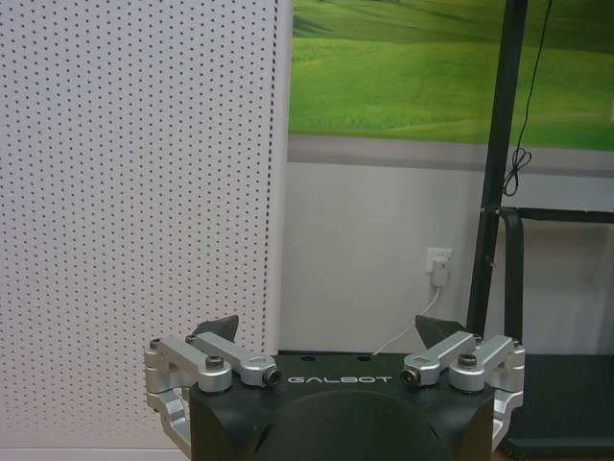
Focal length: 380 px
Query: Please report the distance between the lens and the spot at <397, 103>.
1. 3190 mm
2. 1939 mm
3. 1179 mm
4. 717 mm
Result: 3
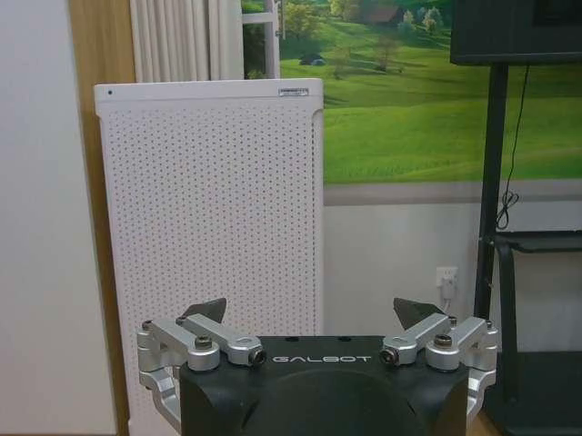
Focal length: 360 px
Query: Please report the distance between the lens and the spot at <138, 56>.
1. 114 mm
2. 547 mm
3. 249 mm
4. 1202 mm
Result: 4
